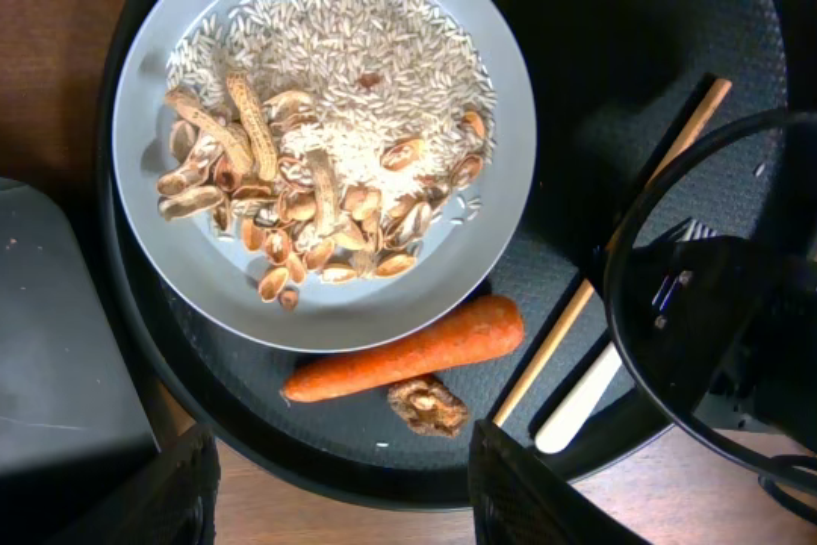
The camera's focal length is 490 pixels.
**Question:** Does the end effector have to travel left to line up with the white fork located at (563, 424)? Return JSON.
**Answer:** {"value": false}

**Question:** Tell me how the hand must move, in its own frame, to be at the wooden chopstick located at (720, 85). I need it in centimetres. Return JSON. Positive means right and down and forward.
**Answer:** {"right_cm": 18.6, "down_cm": -5.0, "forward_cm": 18.7}

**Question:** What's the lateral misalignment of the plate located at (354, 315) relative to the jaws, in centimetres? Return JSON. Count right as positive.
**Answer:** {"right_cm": 0.4}

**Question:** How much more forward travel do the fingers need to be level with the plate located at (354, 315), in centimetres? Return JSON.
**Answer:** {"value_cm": 15.2}

